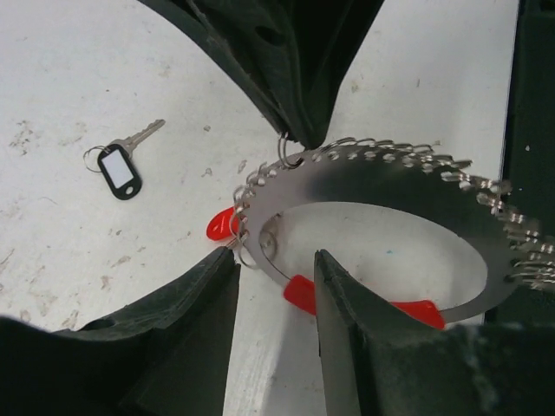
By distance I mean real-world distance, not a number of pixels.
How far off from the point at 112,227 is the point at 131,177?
0.123 ft

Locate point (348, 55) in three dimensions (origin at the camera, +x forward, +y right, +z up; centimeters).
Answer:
(14.1, 2.7, 5.8)

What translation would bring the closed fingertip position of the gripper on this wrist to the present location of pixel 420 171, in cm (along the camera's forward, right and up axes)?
(-0.6, 5.7, 3.3)

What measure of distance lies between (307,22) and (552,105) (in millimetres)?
197

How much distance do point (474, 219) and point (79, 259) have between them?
23.3cm

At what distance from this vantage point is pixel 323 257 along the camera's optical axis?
0.414 feet

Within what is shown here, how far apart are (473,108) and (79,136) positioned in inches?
11.31

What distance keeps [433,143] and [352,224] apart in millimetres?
75

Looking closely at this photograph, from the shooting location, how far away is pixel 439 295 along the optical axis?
0.195 metres

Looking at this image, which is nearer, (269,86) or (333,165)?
(269,86)

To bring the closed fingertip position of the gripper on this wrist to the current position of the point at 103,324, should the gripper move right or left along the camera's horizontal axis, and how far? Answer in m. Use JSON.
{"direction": "left", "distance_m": 0.033}

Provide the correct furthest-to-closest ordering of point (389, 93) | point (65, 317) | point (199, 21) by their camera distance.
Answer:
point (389, 93) → point (65, 317) → point (199, 21)

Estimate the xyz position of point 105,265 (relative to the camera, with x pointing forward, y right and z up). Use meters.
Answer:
(0.242, -0.110, -0.037)

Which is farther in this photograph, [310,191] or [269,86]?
[310,191]

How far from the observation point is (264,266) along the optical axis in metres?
0.209

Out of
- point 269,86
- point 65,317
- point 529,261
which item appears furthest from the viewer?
point 65,317

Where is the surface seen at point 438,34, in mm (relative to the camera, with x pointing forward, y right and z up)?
(269, 117, 126)

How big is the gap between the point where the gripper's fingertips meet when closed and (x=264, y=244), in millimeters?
70

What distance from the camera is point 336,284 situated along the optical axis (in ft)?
0.330

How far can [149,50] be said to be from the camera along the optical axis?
12.73 inches

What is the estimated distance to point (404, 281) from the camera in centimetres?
20.1

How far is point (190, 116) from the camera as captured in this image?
282mm

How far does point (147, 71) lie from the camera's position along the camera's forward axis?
0.312 metres

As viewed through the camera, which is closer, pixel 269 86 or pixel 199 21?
pixel 199 21

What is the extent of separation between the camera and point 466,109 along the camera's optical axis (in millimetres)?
239

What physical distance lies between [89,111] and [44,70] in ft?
0.266

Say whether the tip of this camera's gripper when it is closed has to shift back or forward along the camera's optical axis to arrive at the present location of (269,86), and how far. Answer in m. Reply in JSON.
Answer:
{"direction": "back", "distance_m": 0.025}
